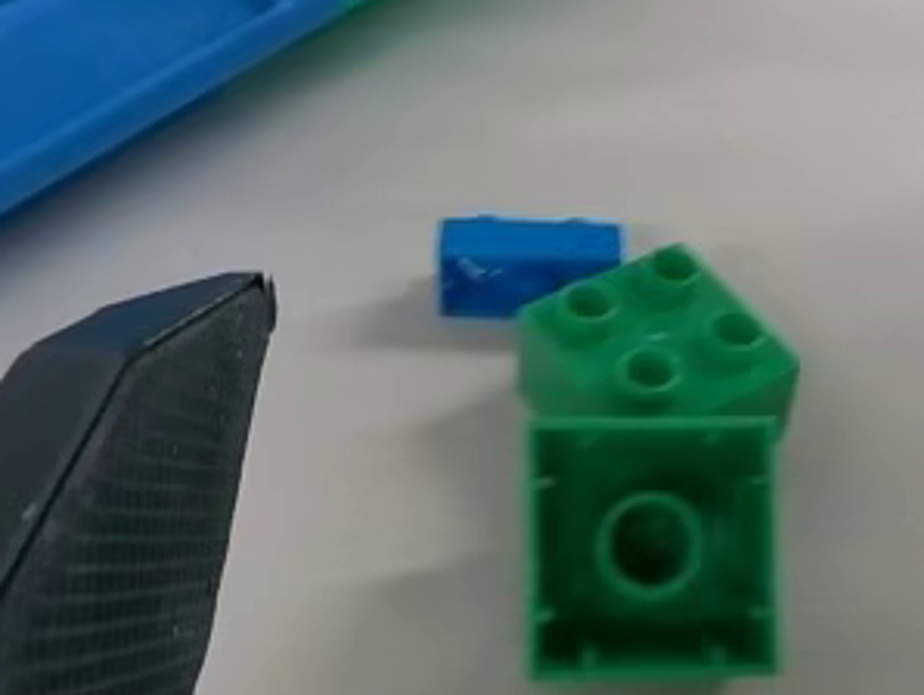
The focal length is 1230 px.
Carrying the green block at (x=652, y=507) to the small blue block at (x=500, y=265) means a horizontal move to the left in the frame.
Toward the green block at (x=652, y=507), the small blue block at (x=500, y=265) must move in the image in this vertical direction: down.
